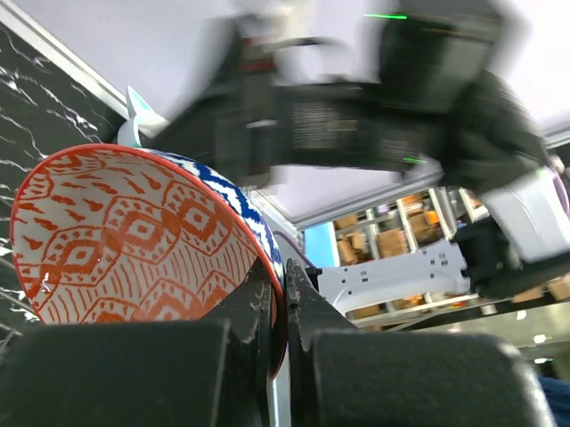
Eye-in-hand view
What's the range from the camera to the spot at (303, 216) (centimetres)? 92.2 centimetres
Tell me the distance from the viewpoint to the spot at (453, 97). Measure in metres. 0.209 metres
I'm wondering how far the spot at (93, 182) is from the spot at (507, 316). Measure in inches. 149.2 inches
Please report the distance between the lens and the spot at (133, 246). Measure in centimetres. 16.3 centimetres
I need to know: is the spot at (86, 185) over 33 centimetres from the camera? No
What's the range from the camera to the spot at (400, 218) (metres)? 3.992 metres
